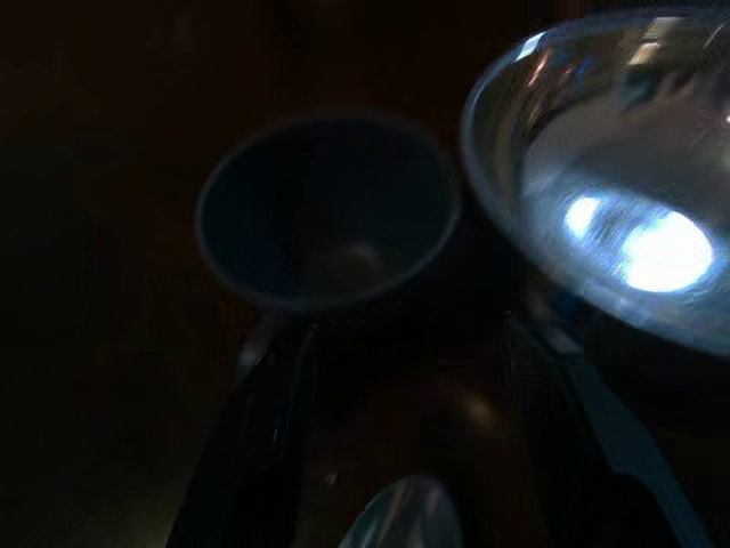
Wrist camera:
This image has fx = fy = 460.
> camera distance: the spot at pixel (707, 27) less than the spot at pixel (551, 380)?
nope
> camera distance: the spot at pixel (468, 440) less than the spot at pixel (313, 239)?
yep
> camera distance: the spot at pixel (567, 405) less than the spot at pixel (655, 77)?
yep
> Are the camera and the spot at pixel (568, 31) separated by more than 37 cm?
nope
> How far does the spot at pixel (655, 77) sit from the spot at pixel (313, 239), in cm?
roughly 15.7 cm
